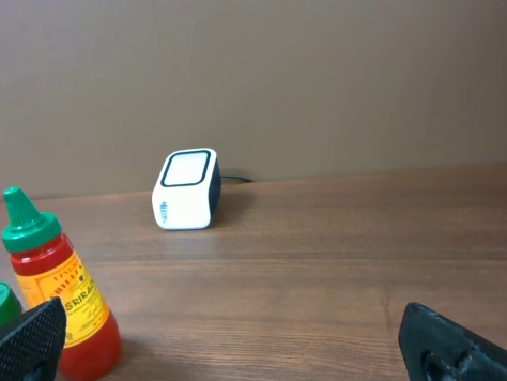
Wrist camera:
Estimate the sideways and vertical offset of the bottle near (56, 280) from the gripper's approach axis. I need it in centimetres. Move 13.7 centimetres to the left and 10.2 centimetres down.
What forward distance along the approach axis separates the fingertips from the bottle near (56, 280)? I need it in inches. Still 5.5 inches.
